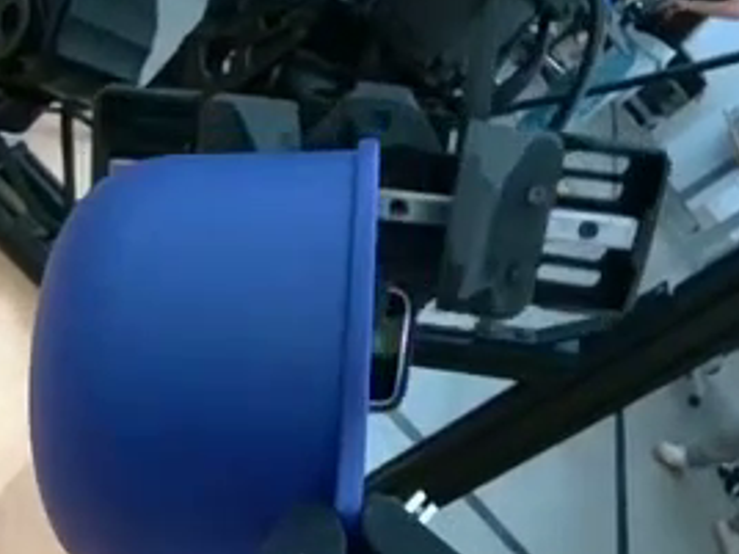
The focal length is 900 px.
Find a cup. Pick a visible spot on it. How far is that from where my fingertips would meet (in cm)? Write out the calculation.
Where the fingertips would meet: at (338, 550), depth ≈ 11.0 cm
Cup: at (197, 359), depth ≈ 11.1 cm
Forward = object depth - fingertip depth = 11.1 - 11.0 = 0.1 cm
Right of the fingertips ≈ -1.7 cm
Down from the fingertips ≈ -2.3 cm
Total distance = √(forward² + right² + down²) = √(0.1² + (-1.7)² + (-2.3)²) = 2.9 cm
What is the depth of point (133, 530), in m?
0.117
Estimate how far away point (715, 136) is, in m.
5.469
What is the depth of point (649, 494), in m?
3.680
